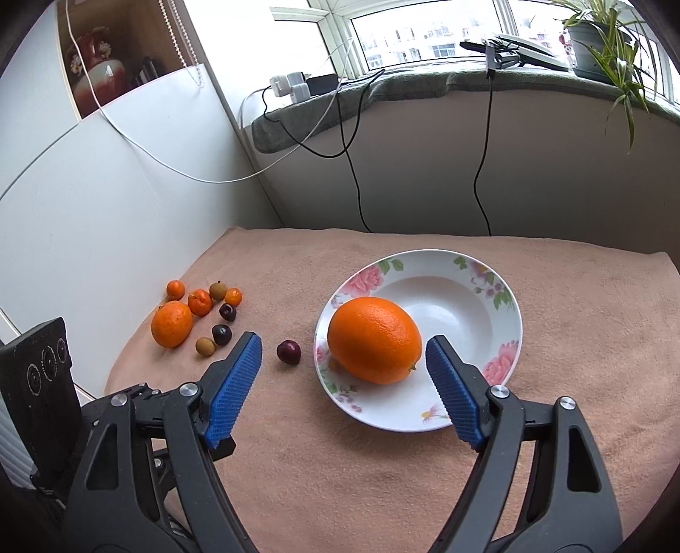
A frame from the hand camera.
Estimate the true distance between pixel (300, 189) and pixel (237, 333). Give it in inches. Close to 14.5 inches.
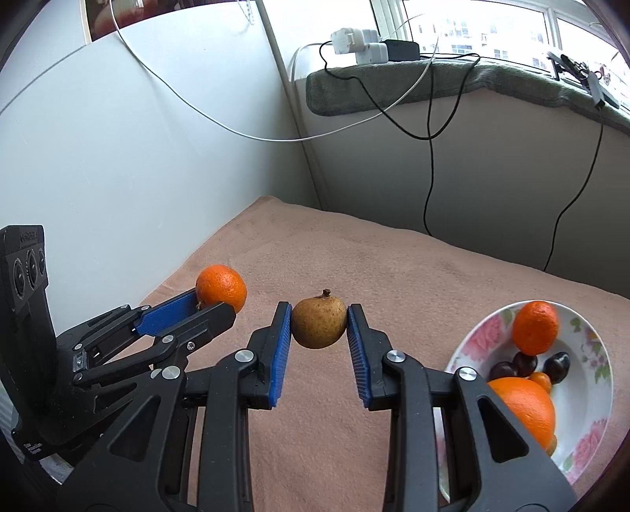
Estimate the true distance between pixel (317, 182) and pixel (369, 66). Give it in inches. Close to 11.4 inches.
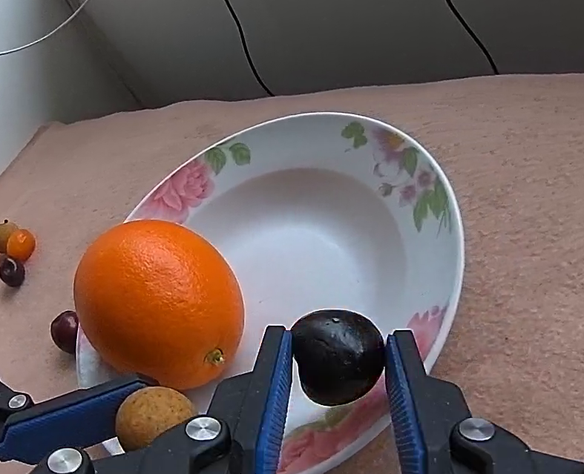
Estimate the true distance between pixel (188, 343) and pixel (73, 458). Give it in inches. Close to 3.4 inches.
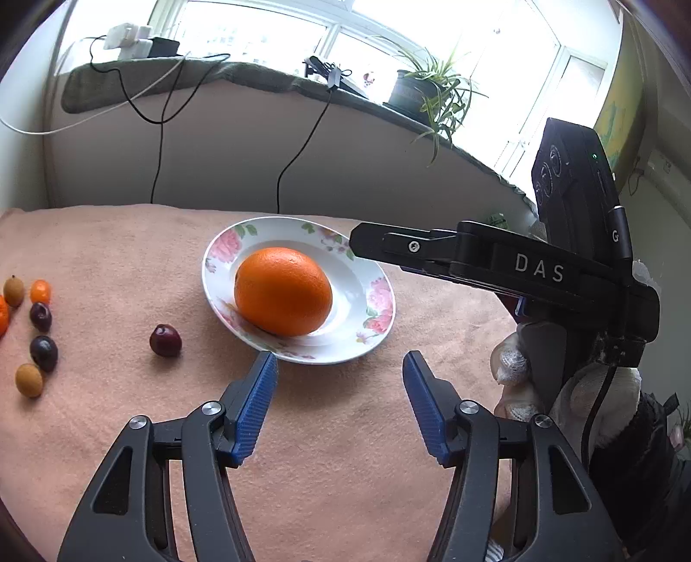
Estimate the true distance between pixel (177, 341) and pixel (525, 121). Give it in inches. Close to 91.8 inches.
